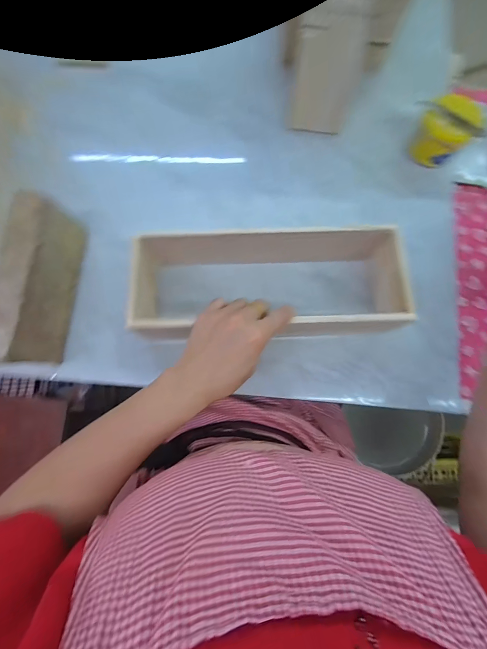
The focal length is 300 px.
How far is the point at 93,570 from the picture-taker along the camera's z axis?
17.1cm

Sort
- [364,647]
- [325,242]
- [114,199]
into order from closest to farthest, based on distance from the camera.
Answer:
[364,647]
[325,242]
[114,199]

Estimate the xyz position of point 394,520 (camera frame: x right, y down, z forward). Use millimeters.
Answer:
(105, 136, 205)

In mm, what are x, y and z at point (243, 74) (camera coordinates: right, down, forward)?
(0, -438, 517)

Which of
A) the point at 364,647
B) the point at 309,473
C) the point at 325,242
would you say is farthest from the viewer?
the point at 325,242

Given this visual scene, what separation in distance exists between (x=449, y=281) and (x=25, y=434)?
0.887 meters

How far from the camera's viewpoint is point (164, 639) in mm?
131

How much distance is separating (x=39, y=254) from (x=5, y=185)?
19.5 centimetres

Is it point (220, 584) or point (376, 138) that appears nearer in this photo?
point (220, 584)

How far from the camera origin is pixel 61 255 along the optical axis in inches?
15.79

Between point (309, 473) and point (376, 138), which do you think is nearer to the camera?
point (309, 473)

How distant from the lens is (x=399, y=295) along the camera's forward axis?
367 mm

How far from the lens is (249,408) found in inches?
16.98

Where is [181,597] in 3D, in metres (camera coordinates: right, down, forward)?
(-0.031, 0.135, 0.146)

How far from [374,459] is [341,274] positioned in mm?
671

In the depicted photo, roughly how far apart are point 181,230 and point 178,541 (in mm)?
436

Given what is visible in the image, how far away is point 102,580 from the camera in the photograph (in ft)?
0.534

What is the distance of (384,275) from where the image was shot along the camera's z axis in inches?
15.23

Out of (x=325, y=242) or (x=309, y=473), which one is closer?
(x=309, y=473)

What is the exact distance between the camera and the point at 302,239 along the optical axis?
1.428 ft

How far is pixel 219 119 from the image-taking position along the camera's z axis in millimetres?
515

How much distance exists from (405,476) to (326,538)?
76.1cm

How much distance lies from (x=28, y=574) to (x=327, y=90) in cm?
62.1
